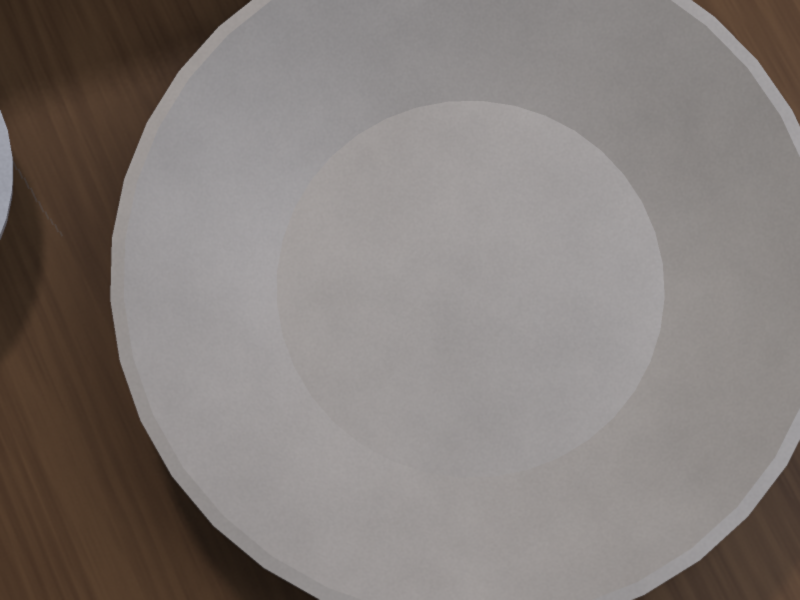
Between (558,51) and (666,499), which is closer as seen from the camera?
(666,499)

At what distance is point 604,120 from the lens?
1.249 feet

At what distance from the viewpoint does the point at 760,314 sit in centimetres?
36.0

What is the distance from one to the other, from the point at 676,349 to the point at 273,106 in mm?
111

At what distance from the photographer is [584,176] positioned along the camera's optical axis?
1.248 feet

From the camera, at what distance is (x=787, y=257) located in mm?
359

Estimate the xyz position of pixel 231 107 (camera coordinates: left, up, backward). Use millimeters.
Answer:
(39, 45, -371)

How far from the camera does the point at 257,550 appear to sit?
0.341m

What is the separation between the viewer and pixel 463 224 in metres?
0.378

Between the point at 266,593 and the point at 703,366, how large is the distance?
11.3cm

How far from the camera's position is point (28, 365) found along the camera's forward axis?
0.376m

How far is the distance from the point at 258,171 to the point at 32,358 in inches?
2.74

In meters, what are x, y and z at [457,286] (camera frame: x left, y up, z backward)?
(-0.014, 0.003, -0.375)

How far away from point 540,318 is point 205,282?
79 millimetres

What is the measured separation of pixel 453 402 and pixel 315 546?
4.9 centimetres

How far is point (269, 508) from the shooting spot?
1.143 feet

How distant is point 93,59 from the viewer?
393mm

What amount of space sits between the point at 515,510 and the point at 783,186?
0.315 feet

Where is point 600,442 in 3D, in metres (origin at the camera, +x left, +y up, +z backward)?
(-0.046, -0.033, -0.365)

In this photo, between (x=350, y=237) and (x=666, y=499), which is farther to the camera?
(x=350, y=237)
